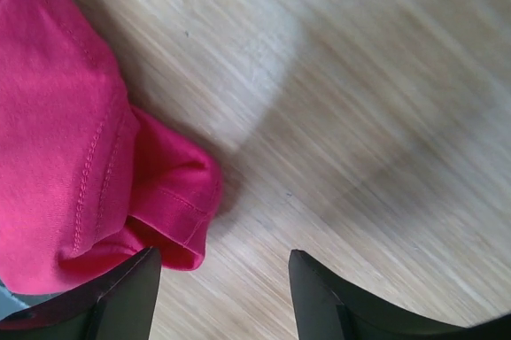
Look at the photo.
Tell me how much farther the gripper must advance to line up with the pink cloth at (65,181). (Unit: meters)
0.016 m

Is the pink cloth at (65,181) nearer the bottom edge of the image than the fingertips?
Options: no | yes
no

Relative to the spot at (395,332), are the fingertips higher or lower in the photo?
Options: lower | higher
higher

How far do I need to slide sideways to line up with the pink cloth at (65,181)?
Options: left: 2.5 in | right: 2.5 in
left: 2.5 in

